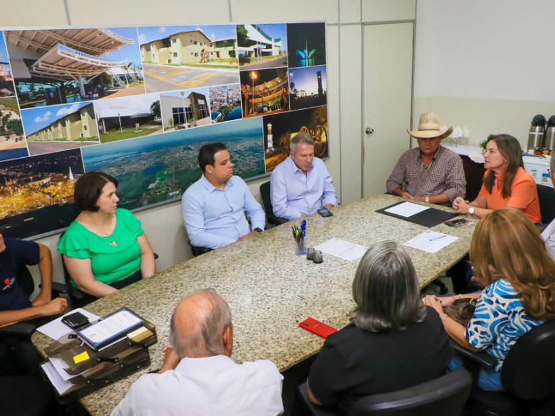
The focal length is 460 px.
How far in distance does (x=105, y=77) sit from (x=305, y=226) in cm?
166

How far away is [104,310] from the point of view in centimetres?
218

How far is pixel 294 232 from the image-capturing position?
2697 millimetres

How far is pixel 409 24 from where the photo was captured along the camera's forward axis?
505cm

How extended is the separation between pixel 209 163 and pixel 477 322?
2038mm

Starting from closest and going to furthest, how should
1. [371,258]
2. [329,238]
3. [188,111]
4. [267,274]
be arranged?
[371,258], [267,274], [329,238], [188,111]

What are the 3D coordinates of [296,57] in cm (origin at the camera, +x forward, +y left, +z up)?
(419, -17, 136)

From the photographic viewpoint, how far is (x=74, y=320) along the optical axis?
205cm

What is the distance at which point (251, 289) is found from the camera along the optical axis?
2307 mm

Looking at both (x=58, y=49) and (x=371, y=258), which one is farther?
(x=58, y=49)

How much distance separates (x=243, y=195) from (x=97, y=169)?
3.45 feet

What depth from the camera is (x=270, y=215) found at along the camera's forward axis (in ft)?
12.6

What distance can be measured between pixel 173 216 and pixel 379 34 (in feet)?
9.45

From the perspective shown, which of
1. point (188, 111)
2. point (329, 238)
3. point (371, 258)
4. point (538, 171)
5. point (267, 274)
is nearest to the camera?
point (371, 258)

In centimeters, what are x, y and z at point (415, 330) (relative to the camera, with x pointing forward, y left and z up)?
(156, -46, -41)

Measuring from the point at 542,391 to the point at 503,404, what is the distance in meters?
0.16

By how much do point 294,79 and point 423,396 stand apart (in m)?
3.34

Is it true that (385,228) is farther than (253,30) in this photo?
No

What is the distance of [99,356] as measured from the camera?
1.68 m

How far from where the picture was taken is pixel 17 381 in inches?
85.0

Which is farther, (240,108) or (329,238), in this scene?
(240,108)

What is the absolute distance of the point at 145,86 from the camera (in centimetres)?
328

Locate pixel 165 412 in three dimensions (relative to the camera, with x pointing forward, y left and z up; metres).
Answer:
(1.32, 0.32, -0.58)
